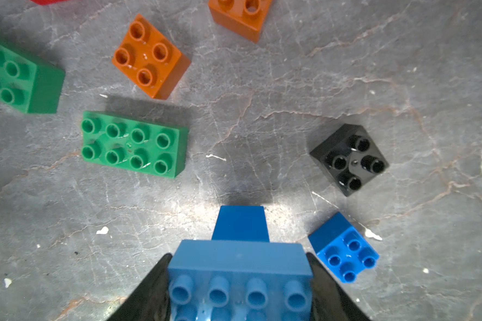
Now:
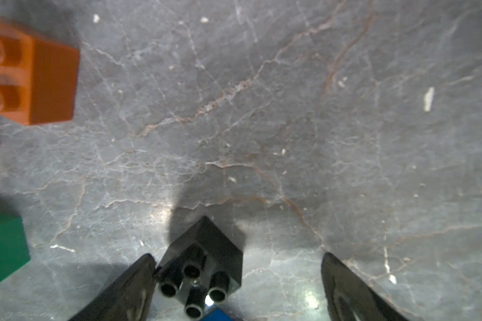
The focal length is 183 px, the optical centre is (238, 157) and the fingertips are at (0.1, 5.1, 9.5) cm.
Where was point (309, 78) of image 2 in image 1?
[442, 13]
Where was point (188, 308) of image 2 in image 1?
[351, 181]
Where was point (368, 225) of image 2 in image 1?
[471, 130]
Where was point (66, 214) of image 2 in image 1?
[228, 125]
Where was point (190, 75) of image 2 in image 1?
[356, 9]
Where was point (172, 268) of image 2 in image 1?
[340, 149]
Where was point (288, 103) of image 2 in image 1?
[423, 32]
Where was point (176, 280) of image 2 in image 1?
[346, 155]
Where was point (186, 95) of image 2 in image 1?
[350, 24]
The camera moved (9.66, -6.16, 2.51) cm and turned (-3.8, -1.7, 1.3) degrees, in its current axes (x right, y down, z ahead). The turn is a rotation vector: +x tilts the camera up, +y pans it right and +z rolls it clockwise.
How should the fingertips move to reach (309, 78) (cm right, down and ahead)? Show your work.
Match in image 1: (442, 13)
Lens distortion: small
With the camera's turn undone = (442, 13) rotated by (3.8, 1.7, -1.3) degrees = (464, -19)
Disparity in x = 464 - 309 = 155 px
Pixels from centre = 464 - 238 = 226 px
Depth = (focal length * move right - pixels from centre * move ahead) / disparity = (183 * 9.66 - 226 * 2.51) / 155 = (1767.78 - 567.26) / 155 = 1200.52 / 155 = 7.7 cm
Right of the camera ~ 3.0 cm
Down from the camera ~ -3.1 cm
From the fingertips = (right, down, depth) - fingertips = (3.0, -3.1, 7.7) - (0.1, 5.1, 9.5) = (2.9, -8.2, -1.8) cm
Between the fingers? no
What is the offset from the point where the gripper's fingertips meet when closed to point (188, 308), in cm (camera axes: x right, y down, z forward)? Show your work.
Match in image 1: (351, 181)
Lens distortion: small
With the camera's turn undone = (351, 181) rotated by (3.8, 1.7, -1.3) degrees = (358, 166)
Disparity in x = 358 - 188 = 170 px
Pixels from centre = 358 - 238 = 120 px
Depth = (focal length * move right - pixels from centre * move ahead) / disparity = (183 * 9.66 - 120 * 2.51) / 170 = (1767.78 - 301.2) / 170 = 1466.58 / 170 = 8.6 cm
Right of the camera ~ -2.4 cm
Down from the camera ~ 6.7 cm
From the fingertips = (right, down, depth) - fingertips = (-2.4, 6.7, 8.6) - (0.1, 5.1, 9.5) = (-2.5, 1.6, -0.9) cm
Between the fingers? maybe
